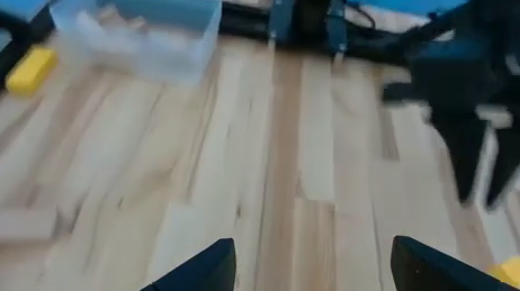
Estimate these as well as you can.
> Compared to 0.017 m, is the yellow block located at x=26, y=76 wider? Answer yes or no.
Yes.
> Give me the depth of the yellow block located at x=26, y=76.
0.428 m.
